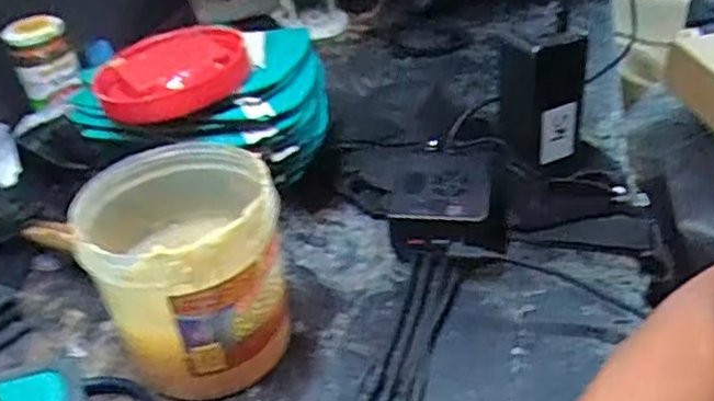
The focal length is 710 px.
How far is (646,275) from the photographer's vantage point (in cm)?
53.0

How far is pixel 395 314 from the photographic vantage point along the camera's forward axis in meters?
0.507

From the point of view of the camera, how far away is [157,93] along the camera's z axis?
0.519 meters

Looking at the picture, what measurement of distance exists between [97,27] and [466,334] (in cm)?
65.1

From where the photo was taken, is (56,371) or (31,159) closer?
(56,371)

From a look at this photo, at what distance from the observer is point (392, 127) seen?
665 mm

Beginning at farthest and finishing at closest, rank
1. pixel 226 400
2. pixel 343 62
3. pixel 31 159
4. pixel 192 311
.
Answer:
pixel 343 62 > pixel 31 159 > pixel 226 400 > pixel 192 311

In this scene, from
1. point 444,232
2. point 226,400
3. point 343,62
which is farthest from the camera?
point 343,62

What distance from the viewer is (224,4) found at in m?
0.915

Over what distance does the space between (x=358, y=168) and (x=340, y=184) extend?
0.069ft

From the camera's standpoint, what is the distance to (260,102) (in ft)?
1.768

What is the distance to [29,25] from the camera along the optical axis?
2.377ft

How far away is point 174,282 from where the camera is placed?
1.284ft

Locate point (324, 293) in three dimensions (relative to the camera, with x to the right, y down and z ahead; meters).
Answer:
(-0.025, 0.070, 0.536)

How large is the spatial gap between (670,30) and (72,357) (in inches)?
43.87

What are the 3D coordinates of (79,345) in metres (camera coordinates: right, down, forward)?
(-0.202, 0.106, 0.517)

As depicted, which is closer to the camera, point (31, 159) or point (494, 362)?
point (494, 362)

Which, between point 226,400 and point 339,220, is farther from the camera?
point 339,220

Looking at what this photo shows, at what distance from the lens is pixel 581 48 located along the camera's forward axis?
58.2 cm

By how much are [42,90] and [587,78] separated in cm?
55.0

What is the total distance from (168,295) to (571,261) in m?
0.299

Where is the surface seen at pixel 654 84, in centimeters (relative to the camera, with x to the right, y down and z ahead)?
(47.4, -18.4, 113.5)

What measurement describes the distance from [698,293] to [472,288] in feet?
0.582
